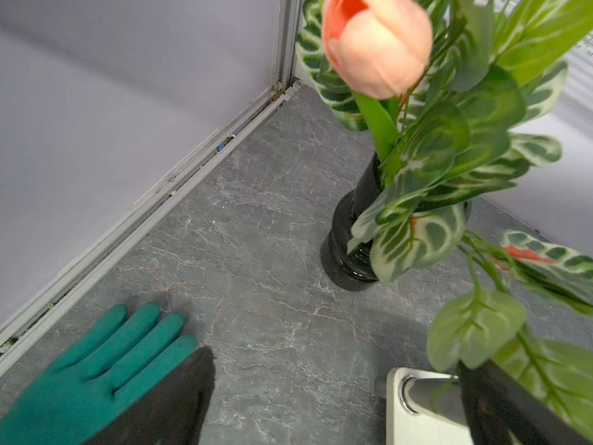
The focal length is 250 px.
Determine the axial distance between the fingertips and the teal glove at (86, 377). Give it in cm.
7.1 cm more.
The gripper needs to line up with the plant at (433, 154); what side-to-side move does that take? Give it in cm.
I'd say 4.3 cm to the right.
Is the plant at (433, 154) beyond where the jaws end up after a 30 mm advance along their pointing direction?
Yes.
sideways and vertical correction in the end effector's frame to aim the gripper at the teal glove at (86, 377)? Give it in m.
The sideways and vertical offset from the gripper's axis to the teal glove at (86, 377) is 0.209 m to the left and 0.121 m down.
